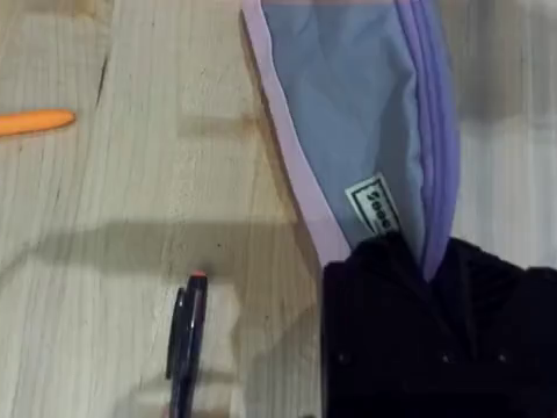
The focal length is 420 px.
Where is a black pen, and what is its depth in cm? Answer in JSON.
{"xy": [187, 347], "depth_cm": 22.3}
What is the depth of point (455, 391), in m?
0.105
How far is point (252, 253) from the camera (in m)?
0.243
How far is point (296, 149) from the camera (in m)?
0.210
